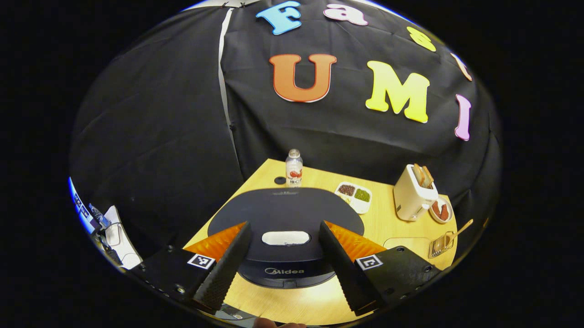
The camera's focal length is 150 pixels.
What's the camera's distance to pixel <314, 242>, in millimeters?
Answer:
Roughly 136 mm from the viewpoint.
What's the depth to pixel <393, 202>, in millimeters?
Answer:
Around 489 mm.
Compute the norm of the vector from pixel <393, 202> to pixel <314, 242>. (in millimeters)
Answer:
Best guess: 549 mm.
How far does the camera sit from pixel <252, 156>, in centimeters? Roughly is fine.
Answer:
Roughly 91 cm.
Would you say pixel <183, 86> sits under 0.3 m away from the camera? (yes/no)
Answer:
no
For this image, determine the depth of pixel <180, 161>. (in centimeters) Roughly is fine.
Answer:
59 cm.
